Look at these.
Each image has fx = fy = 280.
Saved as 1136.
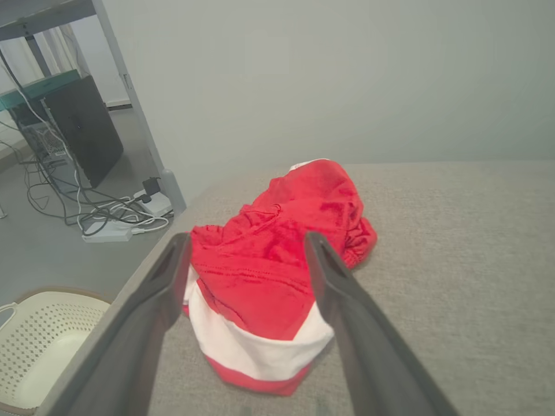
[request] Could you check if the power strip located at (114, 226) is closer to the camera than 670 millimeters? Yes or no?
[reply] No
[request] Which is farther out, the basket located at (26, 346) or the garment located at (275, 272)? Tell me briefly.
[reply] That would be the basket.
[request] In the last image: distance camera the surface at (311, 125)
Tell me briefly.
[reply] The depth is 678 millimeters.
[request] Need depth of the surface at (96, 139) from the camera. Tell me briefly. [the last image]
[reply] About 1527 millimeters from the camera.
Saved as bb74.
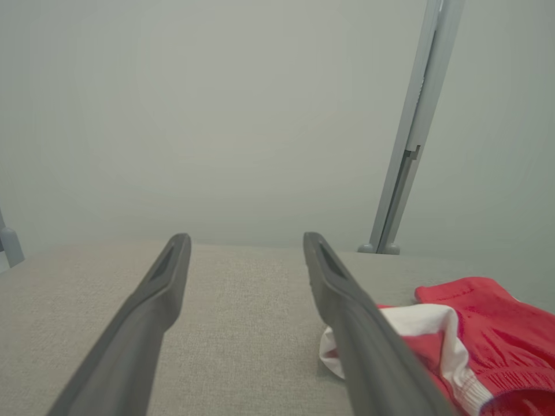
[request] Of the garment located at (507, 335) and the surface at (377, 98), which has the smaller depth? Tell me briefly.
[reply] The garment located at (507, 335).
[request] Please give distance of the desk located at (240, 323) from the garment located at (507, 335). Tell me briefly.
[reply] approx 245 millimeters
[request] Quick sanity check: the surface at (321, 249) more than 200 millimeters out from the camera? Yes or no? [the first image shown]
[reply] No
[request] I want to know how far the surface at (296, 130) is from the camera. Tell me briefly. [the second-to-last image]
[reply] The surface at (296, 130) sits about 690 millimeters away.
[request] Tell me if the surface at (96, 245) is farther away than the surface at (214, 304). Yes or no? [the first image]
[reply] Yes
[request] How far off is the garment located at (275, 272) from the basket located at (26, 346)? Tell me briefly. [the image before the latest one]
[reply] Around 748 millimeters.
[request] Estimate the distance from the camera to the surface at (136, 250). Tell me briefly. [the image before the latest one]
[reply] It's 952 millimeters away.
